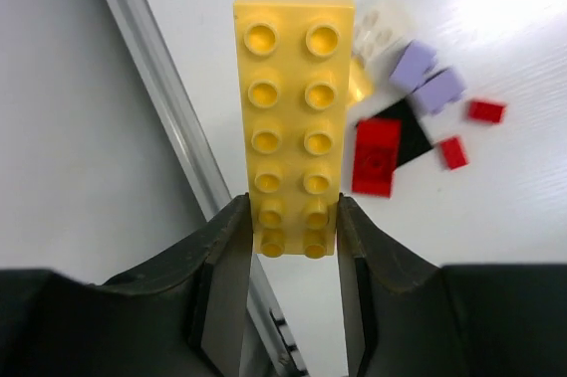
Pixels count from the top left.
Suppose the lavender brick at (416, 63) leans over sideways onto the yellow brick at (294, 41). Which side of the lavender brick at (416, 63) should be propped, right or left, camera's view?

left

The lavender brick at (416, 63) would fall on which page of a book spread, right or left, if the image is printed mirrored?

left

Is it correct to say that the yellow brick at (294, 41) sits nearer to the camera than the lavender brick at (416, 63)?

yes

Would the lavender brick at (416, 63) need a longer hook than the yellow brick at (294, 41) to pull it in to the camera?

yes

